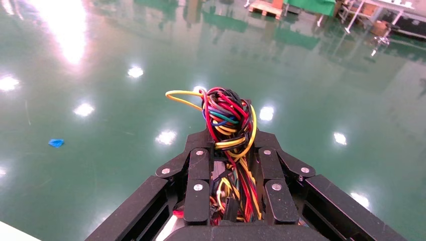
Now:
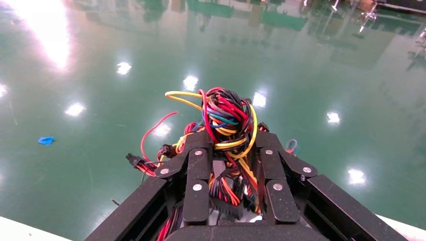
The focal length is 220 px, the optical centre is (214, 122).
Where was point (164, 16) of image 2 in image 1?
[179, 26]
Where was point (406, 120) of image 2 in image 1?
[414, 149]
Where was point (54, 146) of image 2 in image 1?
[63, 149]
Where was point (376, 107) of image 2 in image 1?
[384, 133]
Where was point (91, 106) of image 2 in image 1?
[102, 111]
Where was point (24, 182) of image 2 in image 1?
[31, 182]
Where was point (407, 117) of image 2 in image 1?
[415, 146]
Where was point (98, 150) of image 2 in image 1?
[104, 156]
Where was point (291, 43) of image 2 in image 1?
[302, 62]
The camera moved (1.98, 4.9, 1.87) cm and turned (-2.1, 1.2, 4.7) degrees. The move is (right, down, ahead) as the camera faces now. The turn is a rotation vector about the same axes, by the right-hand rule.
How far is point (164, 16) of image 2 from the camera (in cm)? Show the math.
Match in image 1: (179, 26)
Lens distortion: small
Without the rotation = (179, 26) rotated by (2.1, -1.2, -4.7) degrees = (165, 19)
Shift in y = 19 − 16 = 3 px, too small to triangulate
Estimated depth ≈ 333.9 cm
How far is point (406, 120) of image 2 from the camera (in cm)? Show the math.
Match in image 1: (414, 149)
Lens distortion: small
Without the rotation = (414, 149) rotated by (2.1, -1.2, -4.7) degrees = (406, 125)
Shift in y = 125 − 120 = 5 px, too small to triangulate
Estimated depth ≈ 227.7 cm
